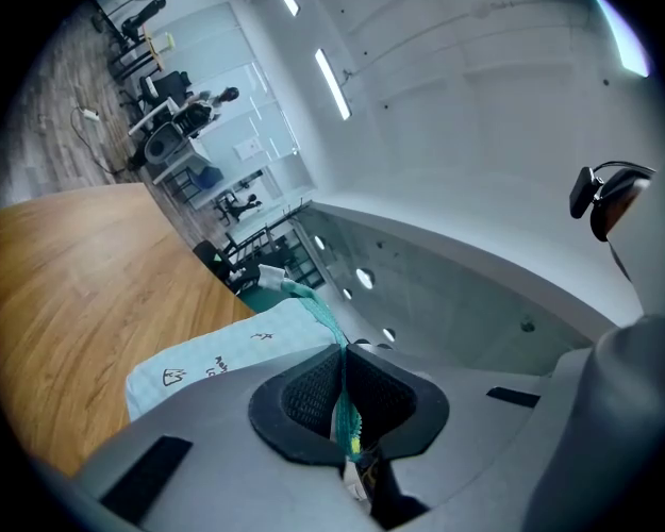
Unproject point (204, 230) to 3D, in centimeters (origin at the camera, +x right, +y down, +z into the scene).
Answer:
(-251.9, -70.2, 270.3)

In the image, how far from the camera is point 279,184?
5082 mm

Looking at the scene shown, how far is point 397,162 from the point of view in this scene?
9.146 feet

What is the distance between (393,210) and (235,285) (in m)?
1.92

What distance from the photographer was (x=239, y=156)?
8.345ft

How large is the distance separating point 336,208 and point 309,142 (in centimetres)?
188.4

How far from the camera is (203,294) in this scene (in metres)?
0.57

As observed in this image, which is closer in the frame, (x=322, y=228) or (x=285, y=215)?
(x=285, y=215)

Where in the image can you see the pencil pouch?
(225, 354)

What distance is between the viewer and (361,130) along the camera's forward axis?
114.15 inches

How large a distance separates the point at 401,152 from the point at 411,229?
2249mm

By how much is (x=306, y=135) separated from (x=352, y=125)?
1.06 meters

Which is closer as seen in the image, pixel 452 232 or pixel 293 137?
pixel 452 232

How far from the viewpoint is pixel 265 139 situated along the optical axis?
2.62 m

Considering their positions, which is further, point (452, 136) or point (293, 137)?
point (293, 137)

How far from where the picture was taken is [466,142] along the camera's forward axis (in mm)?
1528

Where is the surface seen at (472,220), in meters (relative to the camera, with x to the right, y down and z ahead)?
(1.237, -0.407, 1.116)

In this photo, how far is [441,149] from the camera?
1934mm
